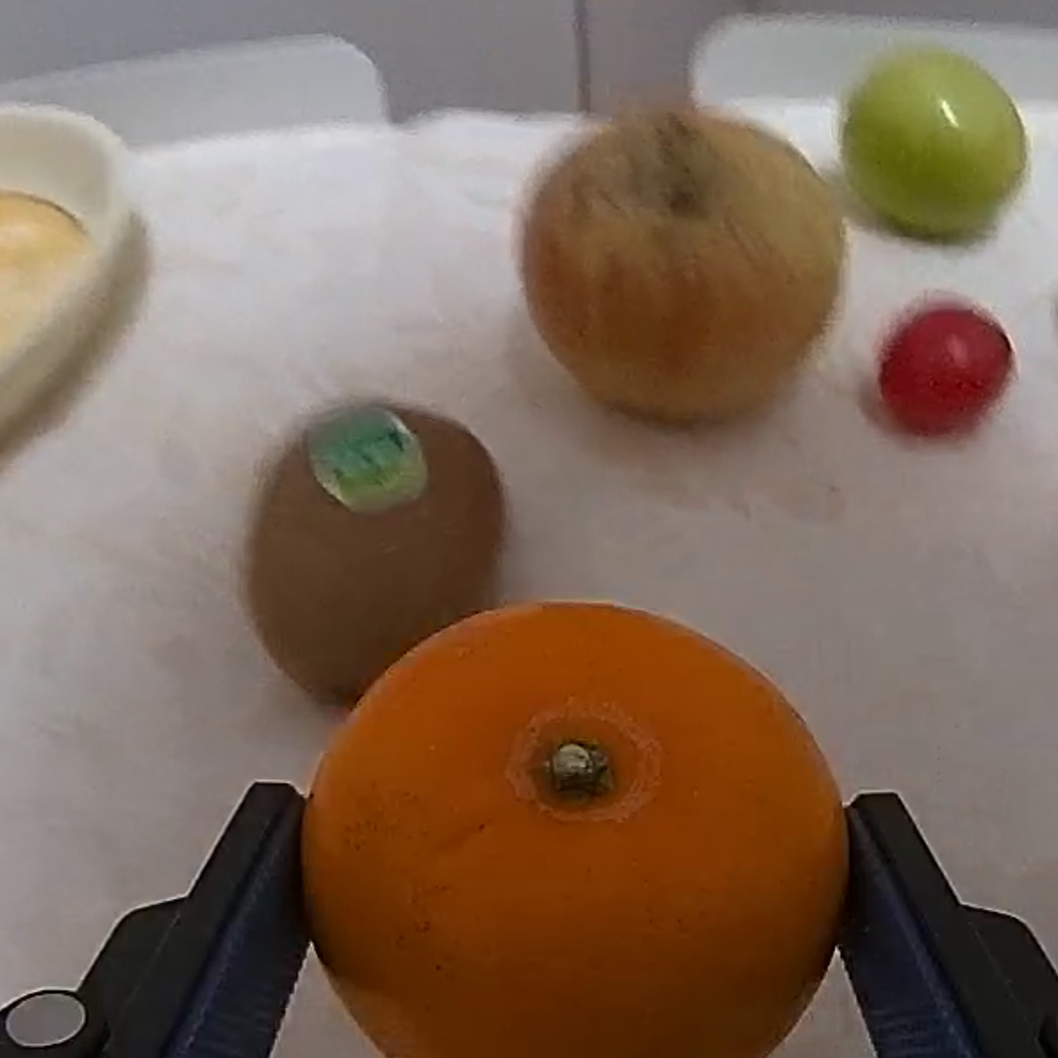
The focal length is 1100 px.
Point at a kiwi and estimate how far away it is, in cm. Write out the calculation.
Location: (382, 512)
Edge pixels: (252, 619), (487, 453)
Apparent size = sqrt((487 - 252)^2 + (619 - 453)^2) = 288 px
Actual size ≈ 5.3 cm
Distance = focal length * actual size / apparent size = 1100 * 5.3 / 288 = 20.2 cm
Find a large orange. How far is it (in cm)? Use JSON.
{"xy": [570, 826], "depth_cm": 9.1}
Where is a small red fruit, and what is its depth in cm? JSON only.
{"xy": [946, 359], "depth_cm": 23.3}
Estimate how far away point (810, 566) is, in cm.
22.1
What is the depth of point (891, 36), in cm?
32.5
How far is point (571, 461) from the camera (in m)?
0.24
